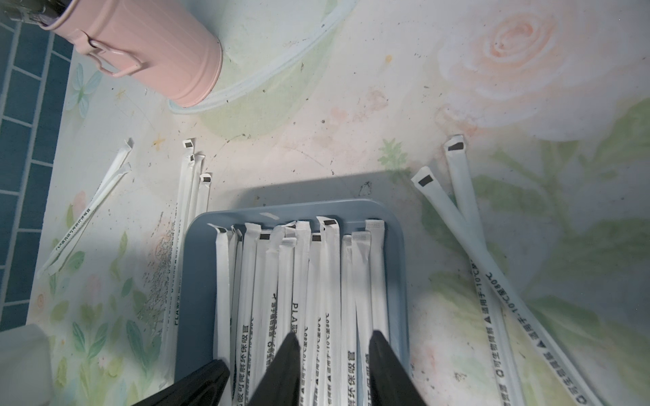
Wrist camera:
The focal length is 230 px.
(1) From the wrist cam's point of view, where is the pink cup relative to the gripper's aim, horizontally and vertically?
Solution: 16.9 cm left, 12.8 cm up
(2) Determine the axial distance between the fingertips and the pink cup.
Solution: 19.0 cm
